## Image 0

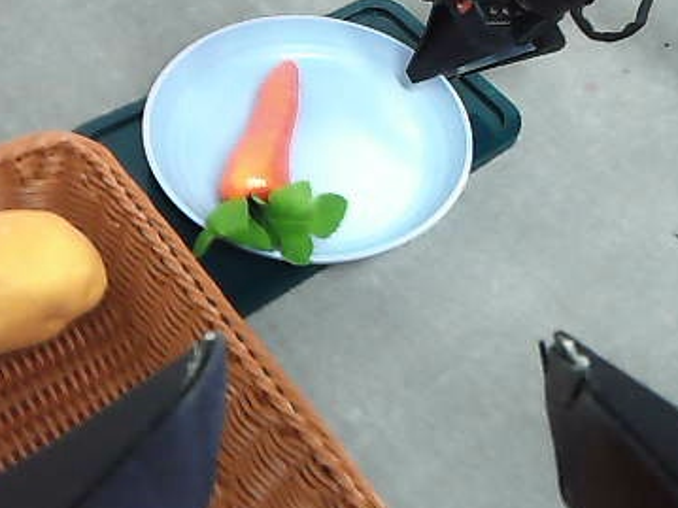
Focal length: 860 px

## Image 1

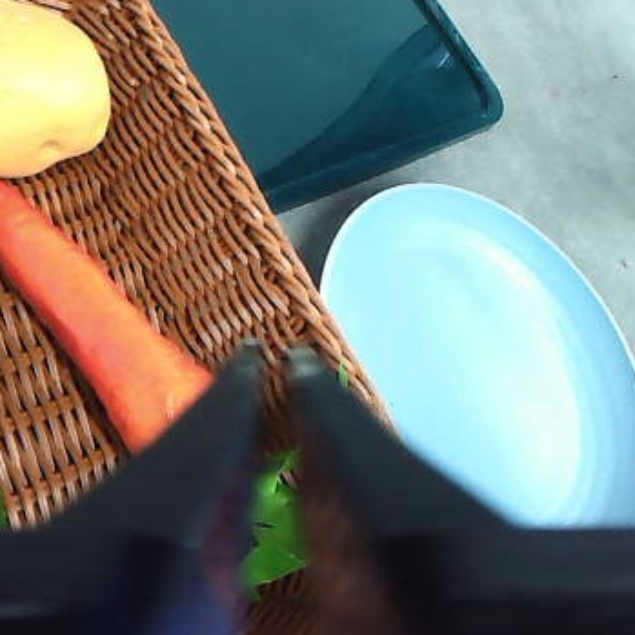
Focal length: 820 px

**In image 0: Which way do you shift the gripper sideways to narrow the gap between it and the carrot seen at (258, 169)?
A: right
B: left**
B

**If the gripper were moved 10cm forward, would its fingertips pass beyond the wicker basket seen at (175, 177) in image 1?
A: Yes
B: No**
B

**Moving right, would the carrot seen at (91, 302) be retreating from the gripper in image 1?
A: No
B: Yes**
A

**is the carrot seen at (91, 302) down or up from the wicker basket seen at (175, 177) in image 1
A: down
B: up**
A

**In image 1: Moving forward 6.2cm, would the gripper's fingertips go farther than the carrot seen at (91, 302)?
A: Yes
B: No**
B

